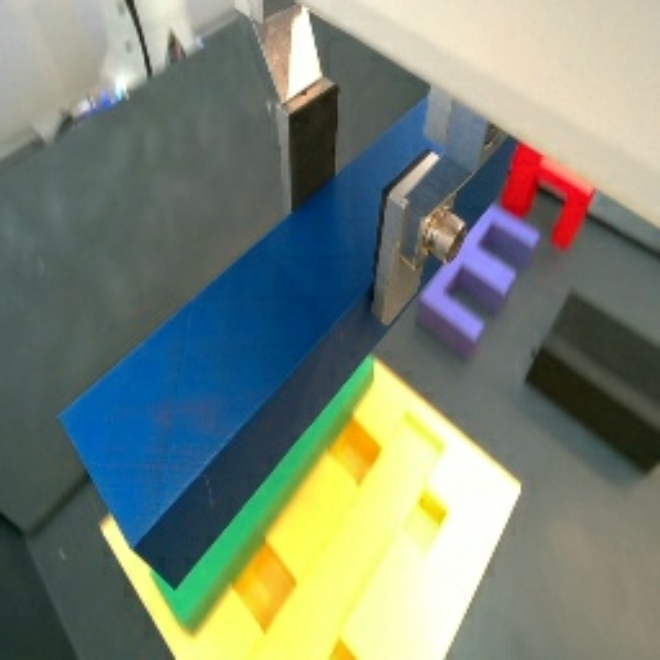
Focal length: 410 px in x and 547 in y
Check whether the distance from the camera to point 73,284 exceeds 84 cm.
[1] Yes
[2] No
2
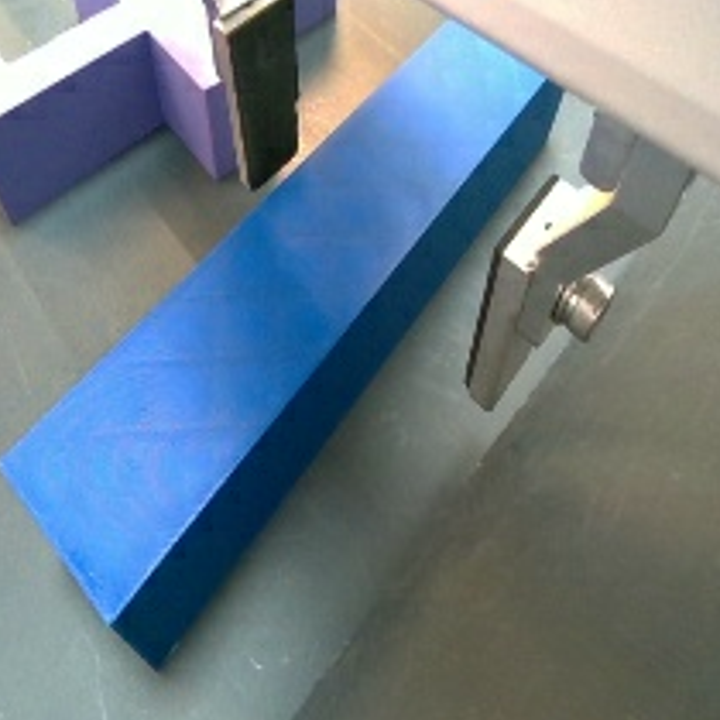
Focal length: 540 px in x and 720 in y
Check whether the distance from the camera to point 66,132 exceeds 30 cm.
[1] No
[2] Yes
1
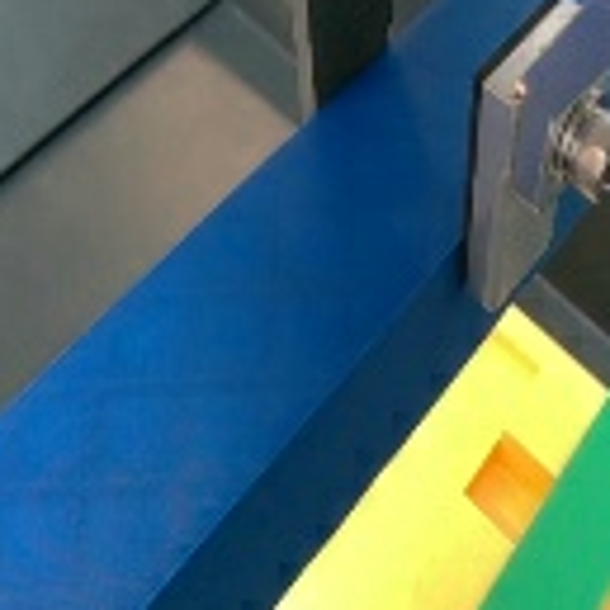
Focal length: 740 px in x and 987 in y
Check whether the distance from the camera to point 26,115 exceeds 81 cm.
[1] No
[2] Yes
1
